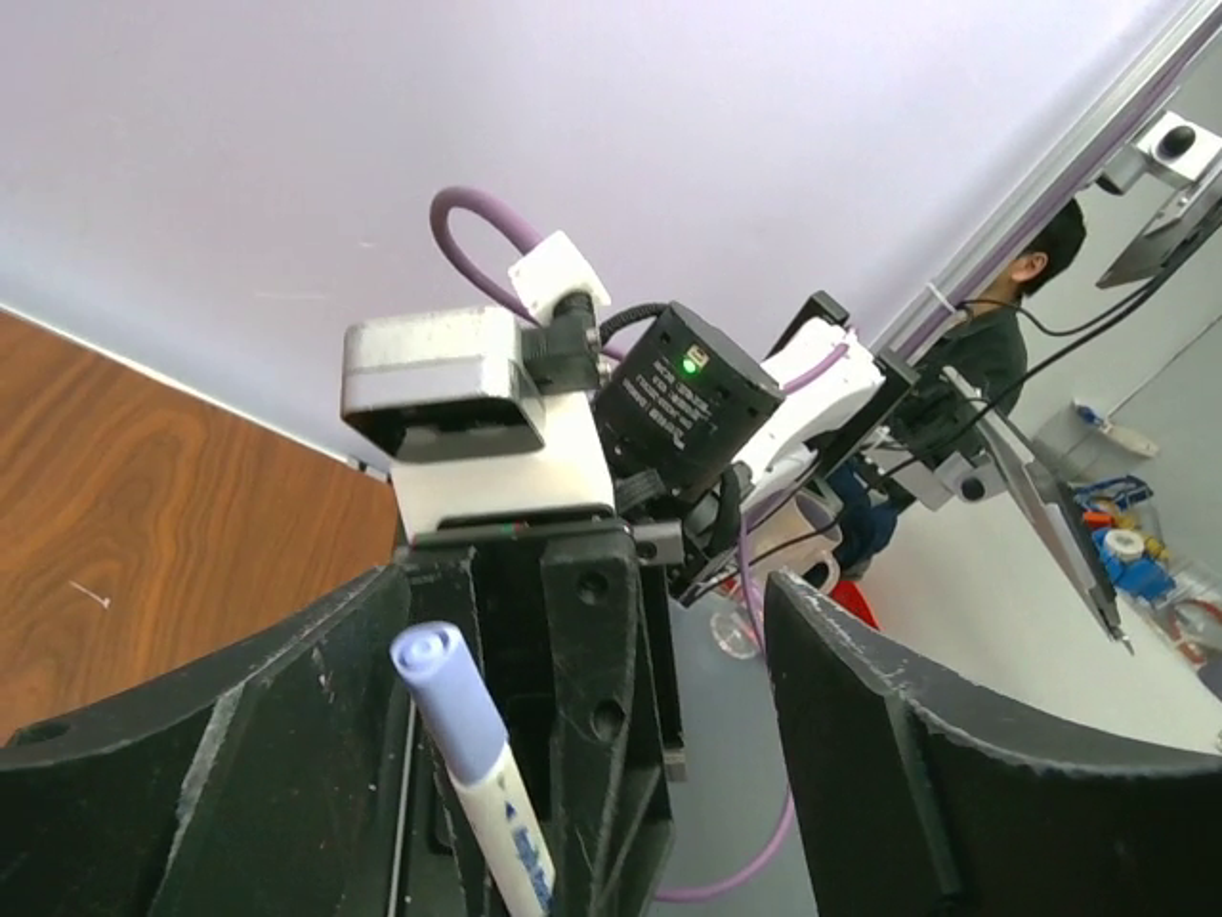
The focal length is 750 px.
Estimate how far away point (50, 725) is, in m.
0.074
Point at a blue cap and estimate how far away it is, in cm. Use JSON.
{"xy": [430, 654], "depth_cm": 12.2}
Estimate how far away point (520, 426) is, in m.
0.184
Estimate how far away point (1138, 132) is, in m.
0.579
